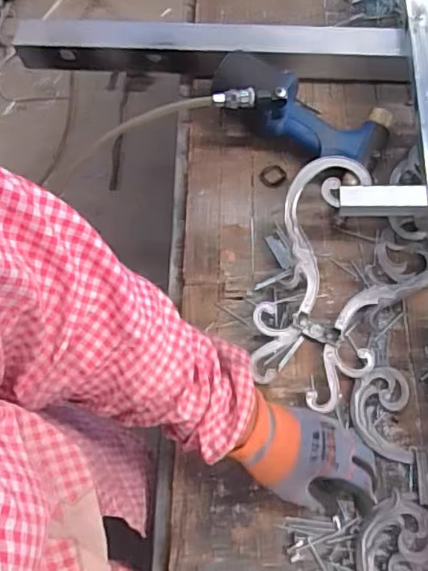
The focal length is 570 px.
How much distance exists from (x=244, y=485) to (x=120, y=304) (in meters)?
0.314

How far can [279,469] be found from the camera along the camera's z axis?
20.13 inches

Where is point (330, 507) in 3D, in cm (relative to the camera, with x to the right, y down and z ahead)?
(11.8, 21.3, 56.3)

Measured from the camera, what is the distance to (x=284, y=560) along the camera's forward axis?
0.588 metres

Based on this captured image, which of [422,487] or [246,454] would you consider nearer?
[246,454]

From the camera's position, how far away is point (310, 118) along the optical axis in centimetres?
73.9

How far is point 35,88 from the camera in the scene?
1823 millimetres

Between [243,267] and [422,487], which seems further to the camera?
[243,267]

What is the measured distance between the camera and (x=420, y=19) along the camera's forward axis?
68.6 centimetres

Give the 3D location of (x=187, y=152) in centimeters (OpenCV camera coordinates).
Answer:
(-3.3, -18.8, 78.9)

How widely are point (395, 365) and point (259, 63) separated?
0.436 meters

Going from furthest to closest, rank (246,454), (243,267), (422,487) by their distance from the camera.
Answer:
(243,267) → (422,487) → (246,454)

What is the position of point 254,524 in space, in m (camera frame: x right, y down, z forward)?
(0.047, 0.242, 0.604)

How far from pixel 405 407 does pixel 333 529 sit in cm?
14.6

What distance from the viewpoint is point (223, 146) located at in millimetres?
783

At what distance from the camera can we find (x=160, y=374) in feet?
1.445

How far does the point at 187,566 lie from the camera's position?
600 millimetres

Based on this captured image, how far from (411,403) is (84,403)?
1.172 feet

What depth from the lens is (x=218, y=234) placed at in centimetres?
73.6

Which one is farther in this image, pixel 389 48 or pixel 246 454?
pixel 389 48

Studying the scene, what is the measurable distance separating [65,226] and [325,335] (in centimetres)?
37.6

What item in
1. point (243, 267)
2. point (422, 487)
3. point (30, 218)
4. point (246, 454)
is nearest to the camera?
point (30, 218)

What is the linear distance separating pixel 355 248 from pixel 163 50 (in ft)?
1.283
